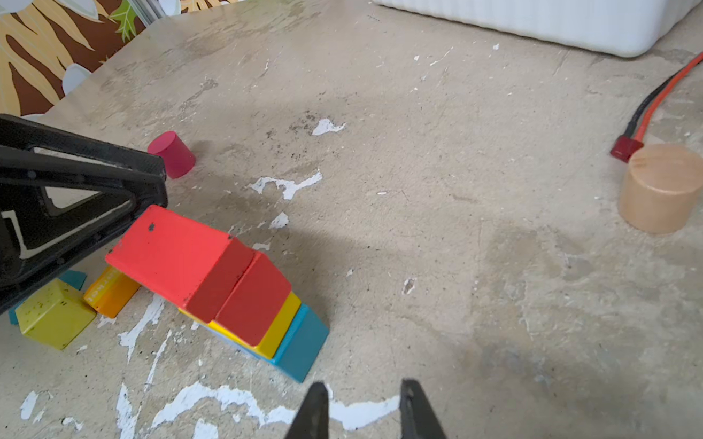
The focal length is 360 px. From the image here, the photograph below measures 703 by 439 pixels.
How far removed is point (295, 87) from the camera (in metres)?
0.379

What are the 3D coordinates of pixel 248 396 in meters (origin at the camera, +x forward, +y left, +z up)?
(0.199, 0.054, -0.087)

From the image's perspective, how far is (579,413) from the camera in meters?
0.147

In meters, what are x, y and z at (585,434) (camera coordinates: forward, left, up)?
(0.143, -0.091, -0.078)

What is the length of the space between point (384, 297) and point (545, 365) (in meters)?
0.082

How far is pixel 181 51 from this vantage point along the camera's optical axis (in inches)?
22.40

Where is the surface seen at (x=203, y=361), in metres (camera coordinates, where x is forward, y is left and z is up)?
(0.221, 0.087, -0.078)

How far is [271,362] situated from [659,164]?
20.0cm

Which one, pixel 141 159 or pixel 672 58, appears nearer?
pixel 141 159

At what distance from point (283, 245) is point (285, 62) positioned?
25.9 cm

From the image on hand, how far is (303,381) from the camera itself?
19.3 cm

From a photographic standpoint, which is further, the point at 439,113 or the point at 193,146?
the point at 193,146

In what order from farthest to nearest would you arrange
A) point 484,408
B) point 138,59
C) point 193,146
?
point 138,59 > point 193,146 > point 484,408

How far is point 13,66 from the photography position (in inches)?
23.75

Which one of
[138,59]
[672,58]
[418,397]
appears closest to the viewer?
[418,397]

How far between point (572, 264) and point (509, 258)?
0.029 metres

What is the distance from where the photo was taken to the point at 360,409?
0.176 m

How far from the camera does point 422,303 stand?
195 mm

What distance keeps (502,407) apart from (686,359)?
75 millimetres

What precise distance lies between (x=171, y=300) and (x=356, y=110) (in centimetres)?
23.0

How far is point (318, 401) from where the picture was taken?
0.285 feet

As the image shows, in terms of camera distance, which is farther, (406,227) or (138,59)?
(138,59)

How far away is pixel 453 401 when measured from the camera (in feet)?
0.540
